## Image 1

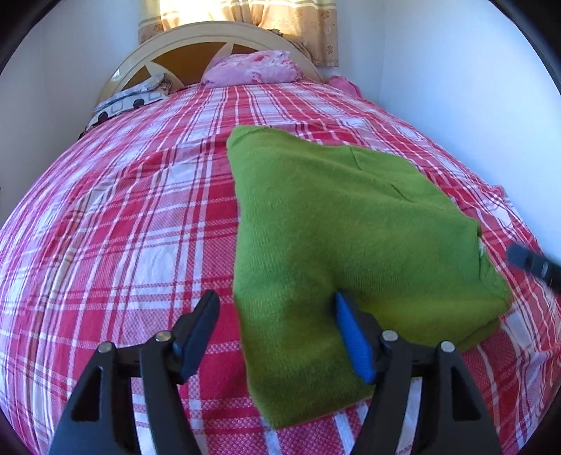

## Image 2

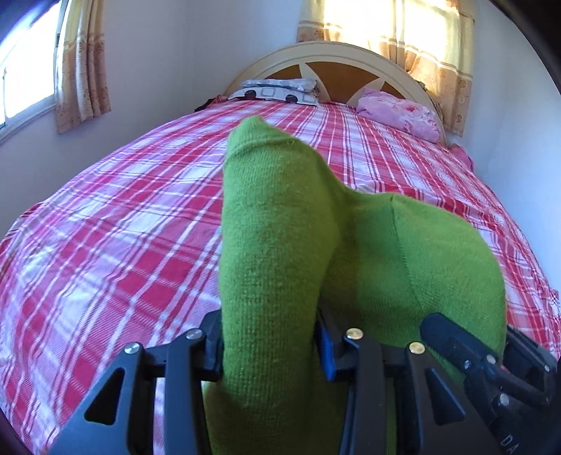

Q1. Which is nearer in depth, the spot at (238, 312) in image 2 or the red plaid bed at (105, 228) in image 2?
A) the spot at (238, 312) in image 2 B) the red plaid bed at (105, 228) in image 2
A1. A

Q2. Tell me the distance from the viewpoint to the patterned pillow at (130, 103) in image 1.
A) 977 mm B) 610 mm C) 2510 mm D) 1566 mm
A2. A

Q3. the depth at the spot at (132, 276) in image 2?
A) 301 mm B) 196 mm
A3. B

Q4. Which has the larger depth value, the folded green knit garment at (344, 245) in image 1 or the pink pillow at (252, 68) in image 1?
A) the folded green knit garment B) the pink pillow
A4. B

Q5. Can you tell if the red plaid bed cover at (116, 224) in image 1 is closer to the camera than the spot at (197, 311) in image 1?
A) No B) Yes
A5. A

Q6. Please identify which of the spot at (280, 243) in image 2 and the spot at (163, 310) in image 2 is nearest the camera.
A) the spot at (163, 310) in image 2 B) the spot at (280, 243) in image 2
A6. B

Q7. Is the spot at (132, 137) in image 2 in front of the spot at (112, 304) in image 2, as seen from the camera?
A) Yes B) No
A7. B

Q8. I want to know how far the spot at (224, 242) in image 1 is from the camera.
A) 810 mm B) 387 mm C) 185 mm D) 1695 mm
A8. C

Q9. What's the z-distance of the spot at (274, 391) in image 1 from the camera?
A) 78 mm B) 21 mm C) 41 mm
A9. A

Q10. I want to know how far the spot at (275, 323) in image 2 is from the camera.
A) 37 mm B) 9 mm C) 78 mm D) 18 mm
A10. C

